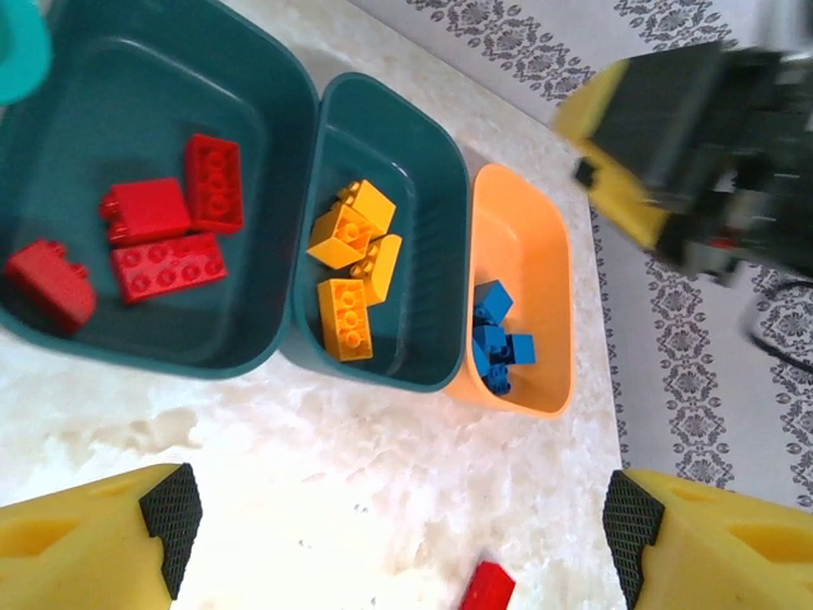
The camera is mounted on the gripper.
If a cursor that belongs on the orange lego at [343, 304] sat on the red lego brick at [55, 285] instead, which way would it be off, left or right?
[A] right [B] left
B
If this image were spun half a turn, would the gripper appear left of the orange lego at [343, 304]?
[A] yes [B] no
A
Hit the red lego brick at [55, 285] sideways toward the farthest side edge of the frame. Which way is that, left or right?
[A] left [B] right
B
